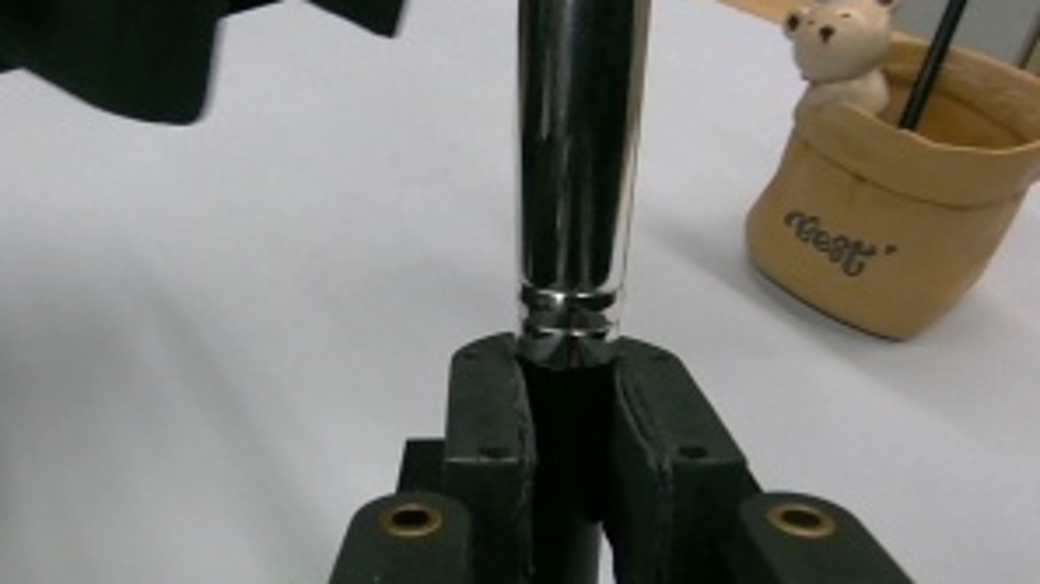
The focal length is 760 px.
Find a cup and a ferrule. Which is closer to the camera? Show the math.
Cup: at (898, 225), depth ≈ 23.8 cm
Ferrule: at (586, 127), depth ≈ 6.9 cm
Compare the depths: 6.9 < 23.8
Answer: ferrule
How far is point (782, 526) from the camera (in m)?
0.069
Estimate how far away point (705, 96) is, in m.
0.401
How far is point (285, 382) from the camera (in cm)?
26.3
